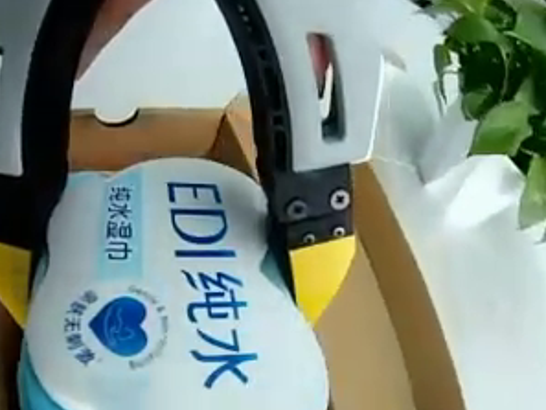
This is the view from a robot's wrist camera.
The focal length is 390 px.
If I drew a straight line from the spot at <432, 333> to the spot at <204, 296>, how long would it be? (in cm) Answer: About 25.2 cm.
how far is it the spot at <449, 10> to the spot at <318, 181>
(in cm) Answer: About 41.9 cm.
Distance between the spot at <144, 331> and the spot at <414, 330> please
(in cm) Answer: About 26.7 cm.
